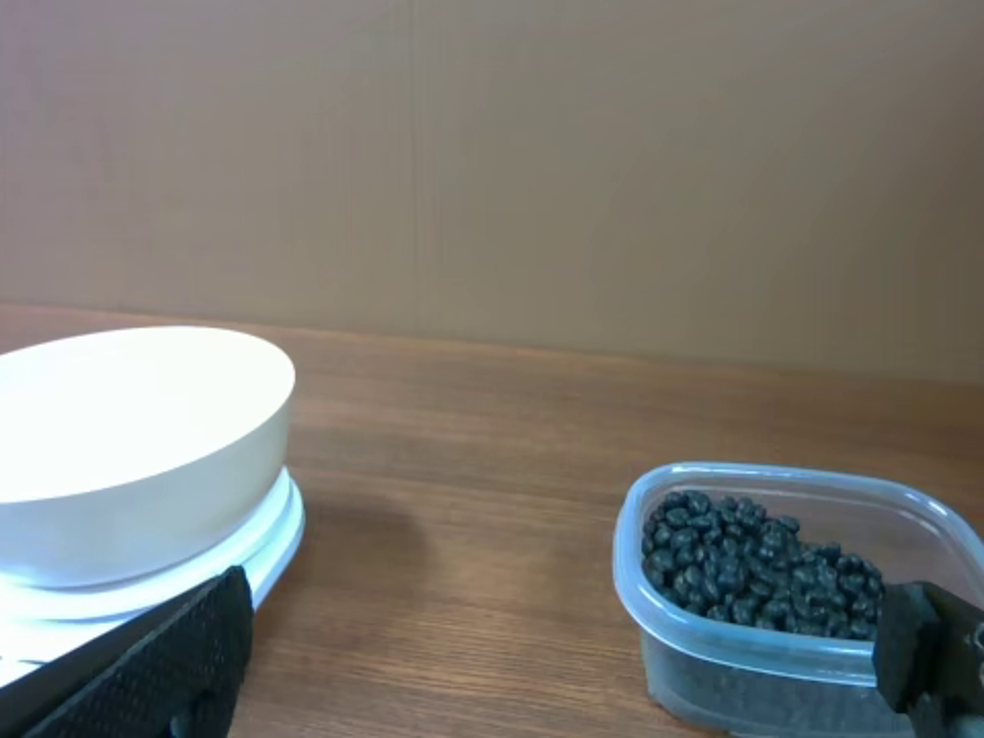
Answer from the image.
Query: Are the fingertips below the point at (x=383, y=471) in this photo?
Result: yes
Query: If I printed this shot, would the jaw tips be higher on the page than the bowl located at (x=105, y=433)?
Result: no
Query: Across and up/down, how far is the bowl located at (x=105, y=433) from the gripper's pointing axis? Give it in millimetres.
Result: left 264; down 115
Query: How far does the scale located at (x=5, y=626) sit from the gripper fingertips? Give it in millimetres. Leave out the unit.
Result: 318
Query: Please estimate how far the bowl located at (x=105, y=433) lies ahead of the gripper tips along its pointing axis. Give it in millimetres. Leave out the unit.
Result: 245
